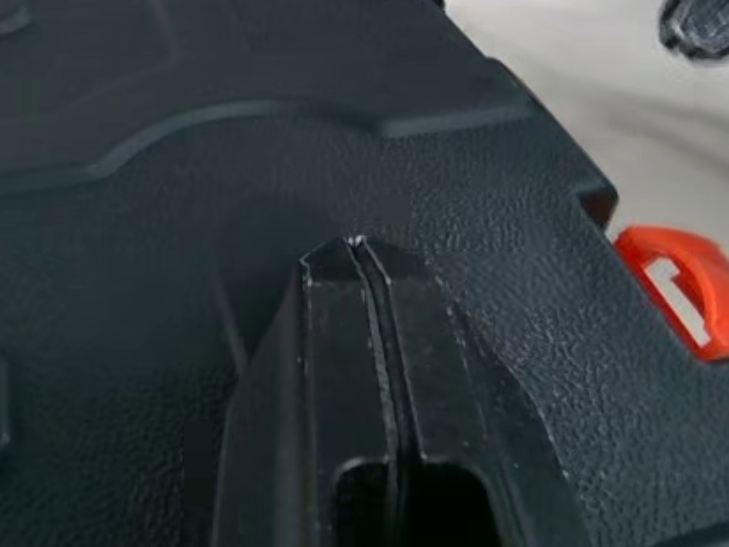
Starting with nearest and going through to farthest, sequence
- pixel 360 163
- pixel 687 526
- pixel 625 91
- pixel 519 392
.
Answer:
1. pixel 519 392
2. pixel 687 526
3. pixel 360 163
4. pixel 625 91

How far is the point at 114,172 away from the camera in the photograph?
4.59 inches

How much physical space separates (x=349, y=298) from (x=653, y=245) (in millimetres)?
72

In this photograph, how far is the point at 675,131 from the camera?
9.12 inches

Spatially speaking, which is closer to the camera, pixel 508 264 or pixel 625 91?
pixel 508 264

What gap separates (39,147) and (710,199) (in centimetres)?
18.5

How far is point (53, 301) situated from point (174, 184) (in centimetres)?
2.9

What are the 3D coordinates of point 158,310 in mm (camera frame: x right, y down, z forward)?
(-30, 5, 101)

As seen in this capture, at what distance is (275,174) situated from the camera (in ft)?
0.399

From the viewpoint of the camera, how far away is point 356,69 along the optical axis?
0.467 feet

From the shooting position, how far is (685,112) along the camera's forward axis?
239mm

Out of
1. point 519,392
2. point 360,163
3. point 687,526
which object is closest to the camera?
point 519,392

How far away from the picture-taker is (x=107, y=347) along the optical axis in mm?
96

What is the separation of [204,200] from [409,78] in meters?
0.054

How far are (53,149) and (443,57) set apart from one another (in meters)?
0.083

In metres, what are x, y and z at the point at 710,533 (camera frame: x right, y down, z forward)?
(0.044, 0.034, 0.097)

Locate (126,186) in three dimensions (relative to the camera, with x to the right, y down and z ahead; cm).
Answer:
(-4.0, -1.5, 11.5)

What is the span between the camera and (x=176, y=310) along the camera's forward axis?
0.101 meters

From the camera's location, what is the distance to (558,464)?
0.212ft

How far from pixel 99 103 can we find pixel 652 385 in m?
0.105

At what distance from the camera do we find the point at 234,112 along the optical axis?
129mm

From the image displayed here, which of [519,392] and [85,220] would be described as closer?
[519,392]

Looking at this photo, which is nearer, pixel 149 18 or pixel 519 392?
pixel 519 392
